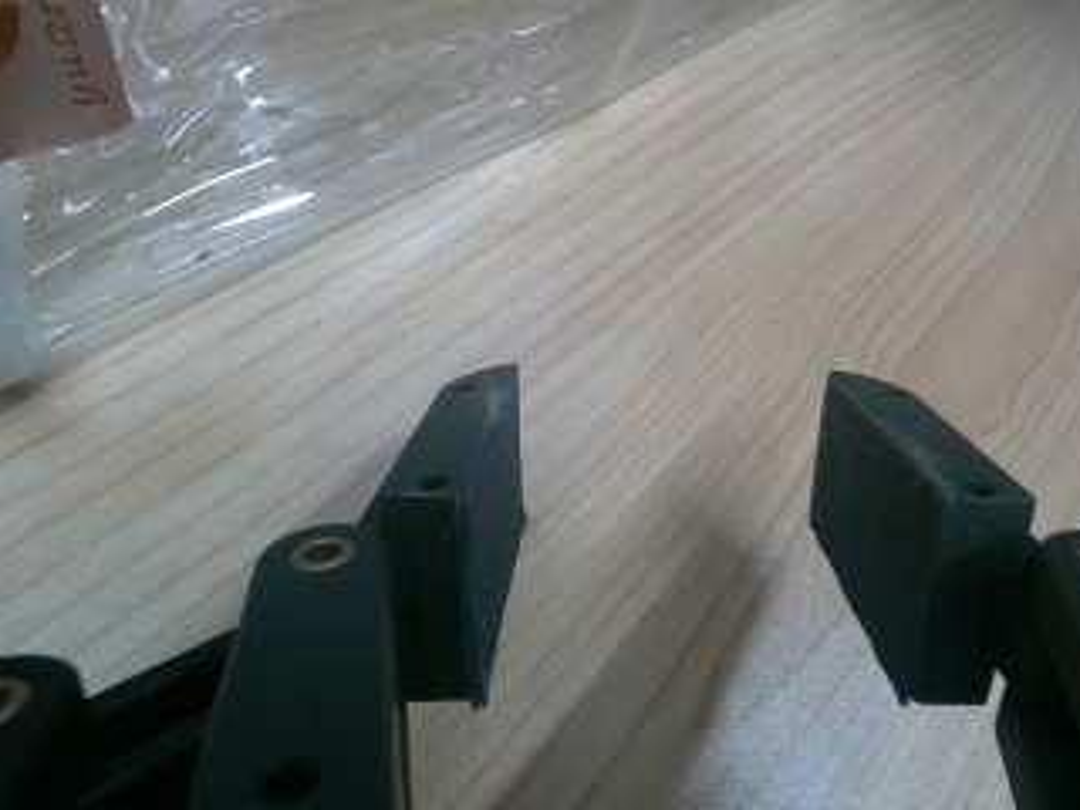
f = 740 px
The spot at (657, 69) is 0 millimeters above the table.
